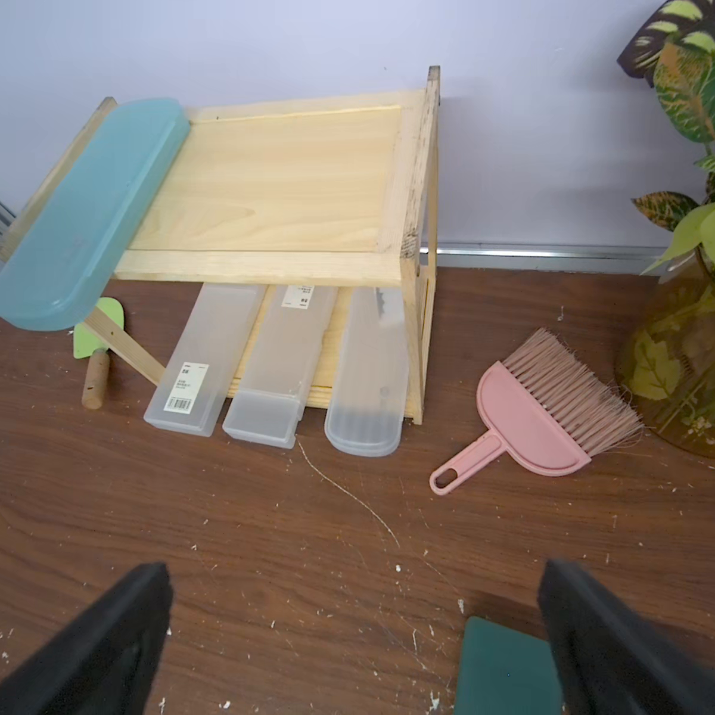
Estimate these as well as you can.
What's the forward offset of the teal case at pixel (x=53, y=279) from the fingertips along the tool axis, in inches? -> 8.4 in.
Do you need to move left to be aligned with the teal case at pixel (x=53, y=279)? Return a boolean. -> True
